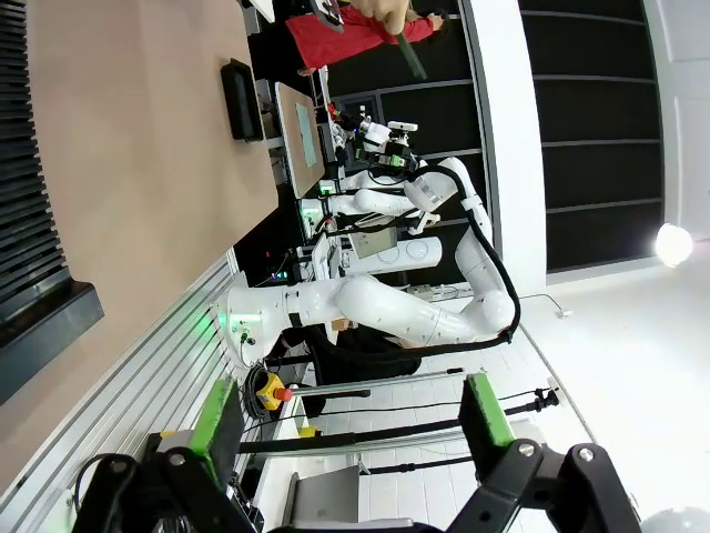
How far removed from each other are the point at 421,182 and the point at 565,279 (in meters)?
4.89

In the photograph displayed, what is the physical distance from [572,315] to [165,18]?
479.8 centimetres

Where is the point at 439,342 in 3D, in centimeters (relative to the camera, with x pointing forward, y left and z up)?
(93.9, -20.5, -16.7)

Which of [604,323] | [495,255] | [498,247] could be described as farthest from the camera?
[498,247]

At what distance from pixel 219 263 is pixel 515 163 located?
4340 millimetres

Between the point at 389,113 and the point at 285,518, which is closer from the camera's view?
the point at 285,518

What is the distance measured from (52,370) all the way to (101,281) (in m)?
0.11

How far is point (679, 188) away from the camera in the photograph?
168.52 inches

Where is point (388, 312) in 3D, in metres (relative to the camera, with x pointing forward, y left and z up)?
(0.907, -0.079, -0.090)

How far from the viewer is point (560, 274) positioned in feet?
16.61

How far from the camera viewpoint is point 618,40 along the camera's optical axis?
3.96 meters

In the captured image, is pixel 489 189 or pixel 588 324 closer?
pixel 588 324

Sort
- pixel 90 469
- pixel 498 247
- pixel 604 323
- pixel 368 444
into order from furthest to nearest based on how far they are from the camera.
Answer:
1. pixel 498 247
2. pixel 604 323
3. pixel 368 444
4. pixel 90 469

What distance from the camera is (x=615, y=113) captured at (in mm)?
4348

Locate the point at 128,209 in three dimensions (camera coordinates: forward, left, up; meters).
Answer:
(0.407, 0.259, 0.073)

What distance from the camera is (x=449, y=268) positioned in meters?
5.31

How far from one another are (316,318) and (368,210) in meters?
1.17

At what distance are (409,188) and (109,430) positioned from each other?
0.90m

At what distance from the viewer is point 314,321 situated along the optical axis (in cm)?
98.6

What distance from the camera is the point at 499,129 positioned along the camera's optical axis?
14.129 feet

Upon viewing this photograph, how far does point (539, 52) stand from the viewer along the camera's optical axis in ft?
13.56

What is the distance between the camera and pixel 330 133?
3.81 meters

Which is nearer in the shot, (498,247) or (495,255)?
(495,255)
